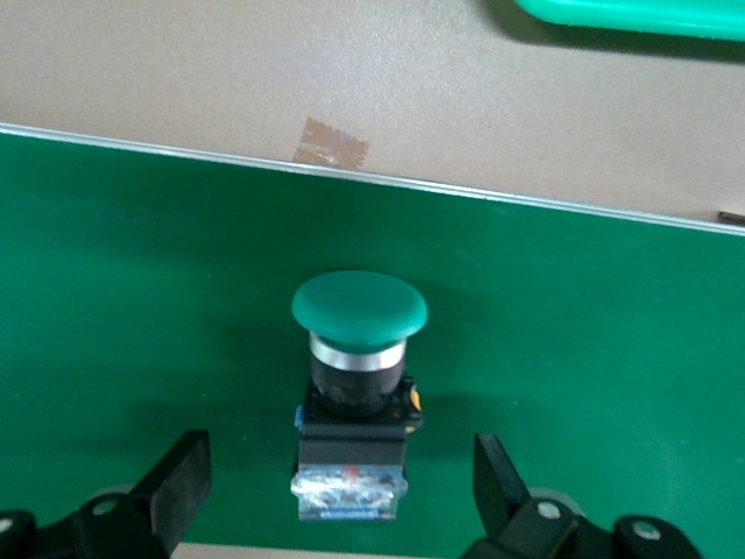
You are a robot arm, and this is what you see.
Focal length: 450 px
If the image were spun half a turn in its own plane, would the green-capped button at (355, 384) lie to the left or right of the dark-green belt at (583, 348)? right
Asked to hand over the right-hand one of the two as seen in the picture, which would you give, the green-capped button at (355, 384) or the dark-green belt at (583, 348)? the dark-green belt
